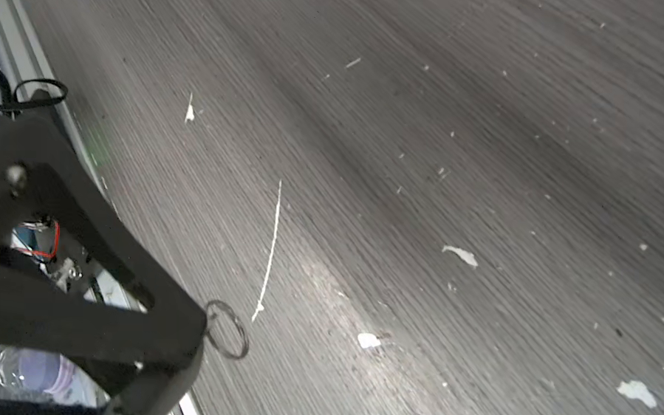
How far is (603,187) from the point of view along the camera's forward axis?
21.7 centimetres

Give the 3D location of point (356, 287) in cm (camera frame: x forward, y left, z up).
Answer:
(26.4, -1.0, -3.8)

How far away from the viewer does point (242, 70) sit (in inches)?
12.63

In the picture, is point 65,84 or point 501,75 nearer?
point 501,75

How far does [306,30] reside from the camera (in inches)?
11.76

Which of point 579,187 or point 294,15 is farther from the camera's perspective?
point 294,15

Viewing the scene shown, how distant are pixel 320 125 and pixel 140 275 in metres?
0.174

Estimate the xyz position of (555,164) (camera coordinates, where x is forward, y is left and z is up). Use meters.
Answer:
(0.226, -0.091, 0.018)

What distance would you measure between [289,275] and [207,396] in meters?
0.091

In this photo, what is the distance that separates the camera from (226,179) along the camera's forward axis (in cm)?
31.6

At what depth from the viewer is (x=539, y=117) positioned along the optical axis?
0.757 ft

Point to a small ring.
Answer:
(227, 328)

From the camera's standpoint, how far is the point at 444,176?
24.8 cm

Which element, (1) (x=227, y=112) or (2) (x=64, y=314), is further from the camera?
(1) (x=227, y=112)

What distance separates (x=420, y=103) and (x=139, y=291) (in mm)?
175

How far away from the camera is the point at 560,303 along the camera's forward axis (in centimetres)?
21.9

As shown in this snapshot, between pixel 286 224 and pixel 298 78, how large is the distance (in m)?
0.083

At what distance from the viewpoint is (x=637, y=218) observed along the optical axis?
211mm
